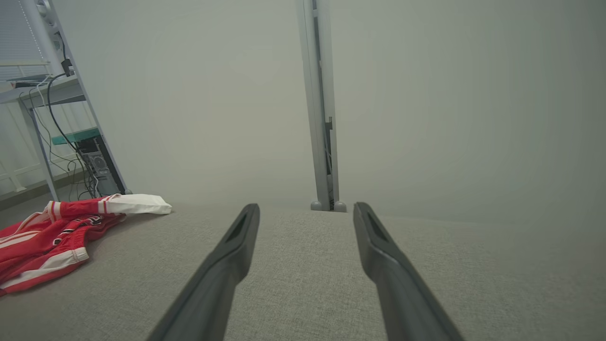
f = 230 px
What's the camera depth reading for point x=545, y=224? 0.527 metres
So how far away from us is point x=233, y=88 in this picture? 0.678 metres
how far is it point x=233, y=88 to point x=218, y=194 0.389 metres
